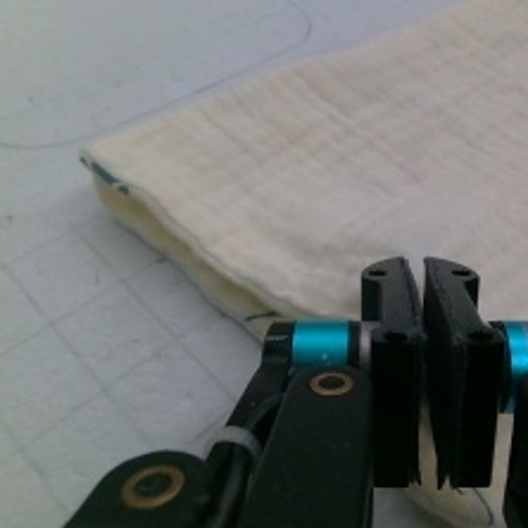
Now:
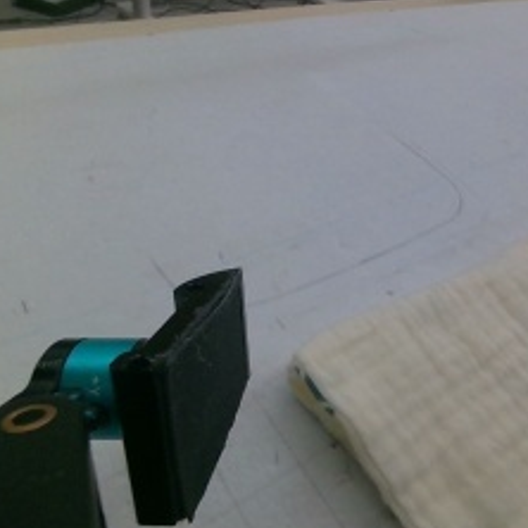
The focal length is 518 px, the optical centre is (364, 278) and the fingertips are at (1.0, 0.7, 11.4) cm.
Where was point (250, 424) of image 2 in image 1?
[67, 251]
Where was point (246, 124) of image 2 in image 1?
out of view
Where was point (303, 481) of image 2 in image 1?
[125, 295]
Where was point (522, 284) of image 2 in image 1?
[334, 71]
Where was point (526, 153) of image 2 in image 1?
out of view
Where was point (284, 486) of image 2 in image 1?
[104, 302]
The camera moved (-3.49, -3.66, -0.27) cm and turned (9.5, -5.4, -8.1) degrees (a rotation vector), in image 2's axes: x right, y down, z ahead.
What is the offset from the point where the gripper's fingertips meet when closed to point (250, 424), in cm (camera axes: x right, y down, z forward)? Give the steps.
Match in image 1: (67, 251)
Lens distortion: small
Corrected for the turn = (67, 251) rotated by (-9.5, 5.4, 8.1) degrees = (129, 300)
Disparity in y = 300 − 424 = -124 px
Pixels from centre = 300 − 278 = 22 px
Depth = (focal length × move down − pixels from centre × move ahead) ÷ disparity = (518 × (-3.66) − 22 × (-0.27)) ÷ (-124) = (-1895.88 − (-5.94)) ÷ (-124) = -1889.94 ÷ (-124) = 15.2 cm
Right of the camera = (x − centre x) × depth ÷ focal length = (250 − 364) × 15.2 ÷ 518 = -3.3 cm
Down from the camera = (y − centre y) × depth ÷ focal length = (424 − 278) × 15.2 ÷ 518 = 4.3 cm
Offset = (right, down, depth) − fingertips = (-3.3, 4.3, 15.2) − (1.0, 0.7, 11.4) = (-4.3, 3.6, 3.8) cm
Between the fingers? no
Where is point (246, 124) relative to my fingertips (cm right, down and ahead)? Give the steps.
Match in image 1: out of view, so can't triangulate
Estimated depth ≈ 26.6 cm
Right of the camera = (x − centre x) × depth ÷ focal length = (246 − 364) × 26.6 ÷ 518 = -6.1 cm
Down from the camera = (y − centre y) × depth ÷ focal length = (124 − 278) × 26.6 ÷ 518 = -7.9 cm
Offset = (right, down, depth) − fingertips = (-6.1, -7.9, 26.6) − (1.0, 0.7, 11.4) = (-7.1, -8.6, 15.2) cm
Between the fingers? no
